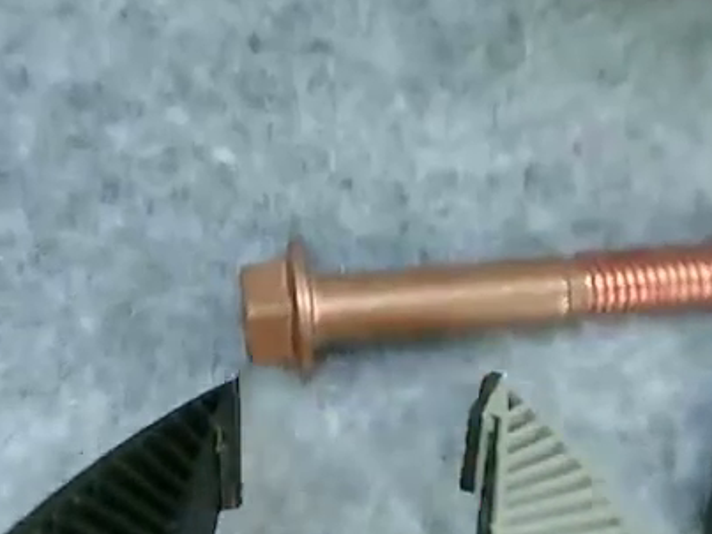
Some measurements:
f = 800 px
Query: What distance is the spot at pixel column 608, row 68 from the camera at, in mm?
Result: 110 millimeters.
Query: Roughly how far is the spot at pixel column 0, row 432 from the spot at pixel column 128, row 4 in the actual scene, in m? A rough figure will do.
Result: 0.07 meters.
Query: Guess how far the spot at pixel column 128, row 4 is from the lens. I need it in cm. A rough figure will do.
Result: 10 centimeters.
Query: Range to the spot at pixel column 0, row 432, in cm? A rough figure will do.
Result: 12 centimeters.
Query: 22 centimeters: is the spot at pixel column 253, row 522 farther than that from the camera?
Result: No.
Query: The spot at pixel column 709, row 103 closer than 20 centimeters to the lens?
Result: Yes.
